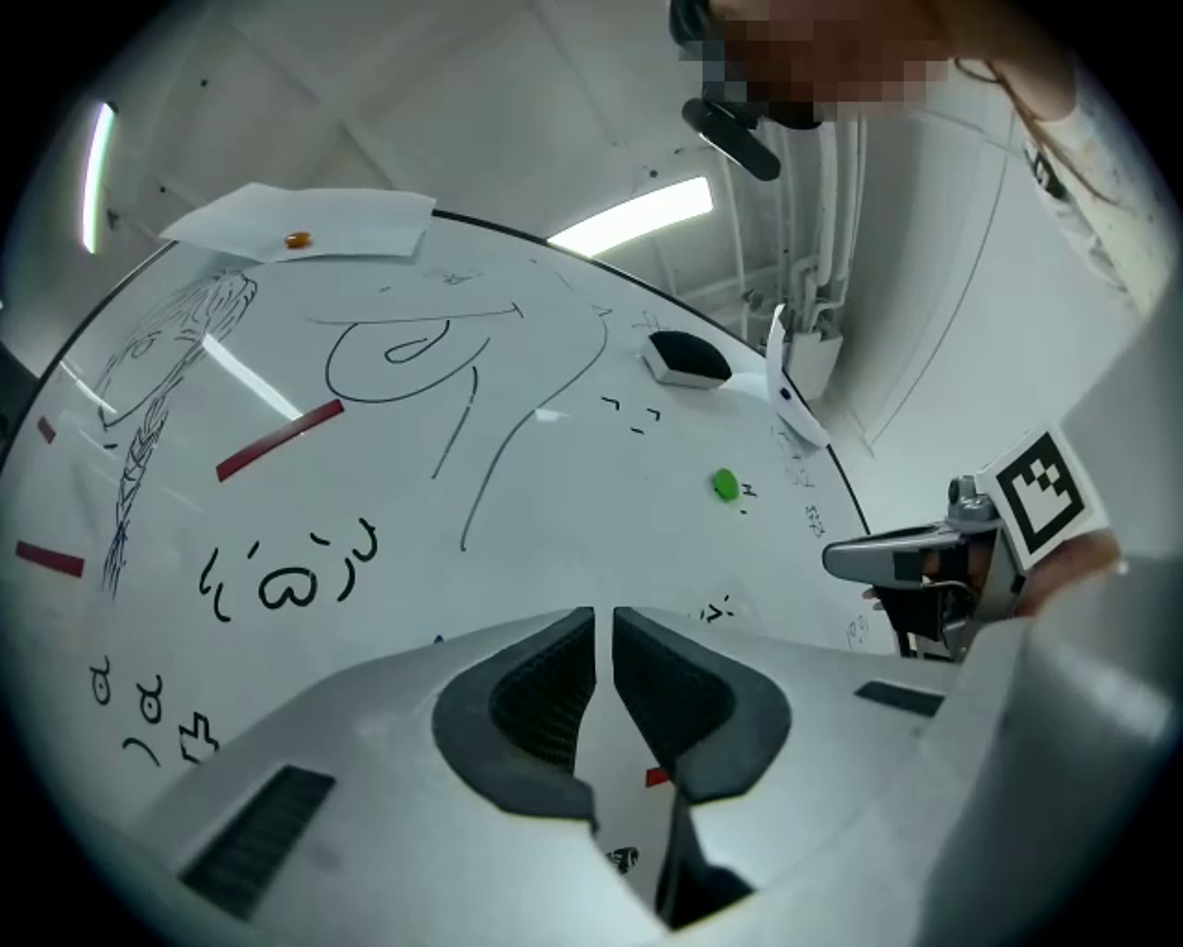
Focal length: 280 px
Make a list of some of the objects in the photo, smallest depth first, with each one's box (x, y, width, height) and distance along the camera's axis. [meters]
1. green round magnet: [713, 468, 26, 33], 0.235 m
2. whiteboard eraser: [641, 331, 91, 57], 0.268 m

